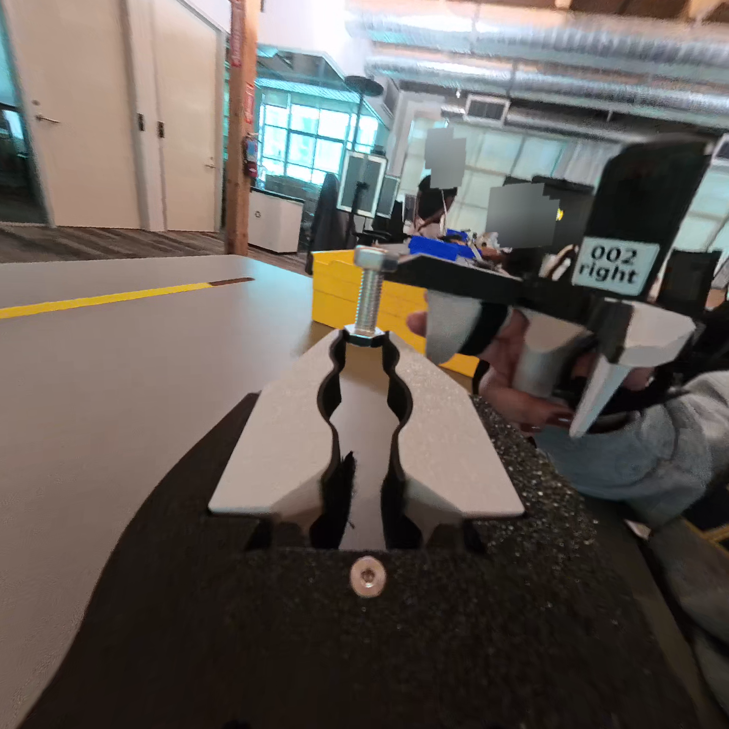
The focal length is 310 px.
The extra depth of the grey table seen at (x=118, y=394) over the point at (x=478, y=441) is 0.163 meters.
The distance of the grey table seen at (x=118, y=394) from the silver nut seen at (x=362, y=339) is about 0.226 meters.
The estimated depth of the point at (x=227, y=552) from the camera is 0.056 meters.
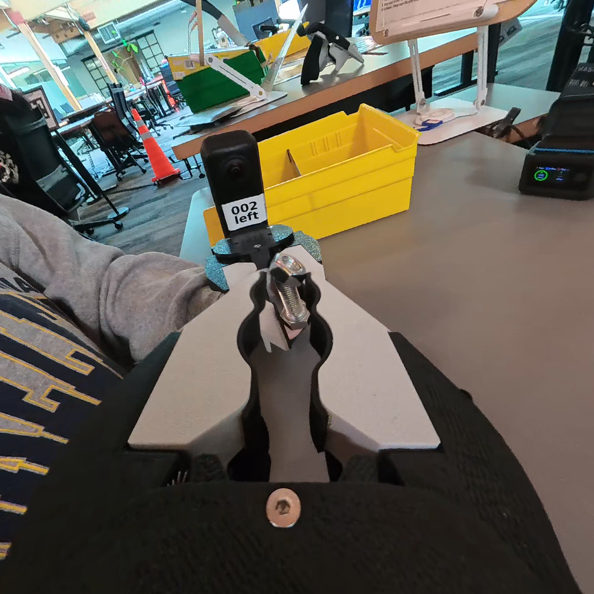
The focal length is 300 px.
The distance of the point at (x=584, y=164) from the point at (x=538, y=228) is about 0.076 meters.
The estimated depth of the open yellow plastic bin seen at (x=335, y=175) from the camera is 0.373 meters.
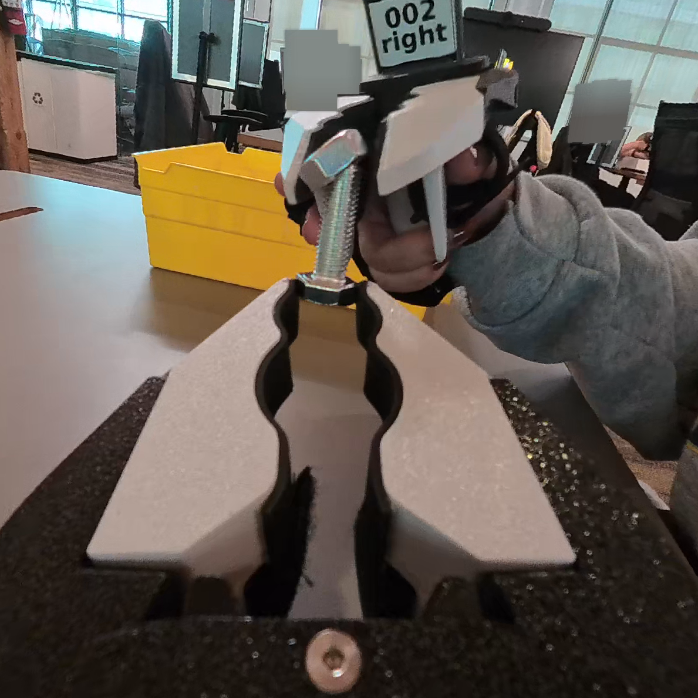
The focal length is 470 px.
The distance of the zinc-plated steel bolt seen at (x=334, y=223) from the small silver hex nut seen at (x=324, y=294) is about 0.019 meters.
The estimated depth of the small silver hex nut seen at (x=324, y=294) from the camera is 0.131 meters.
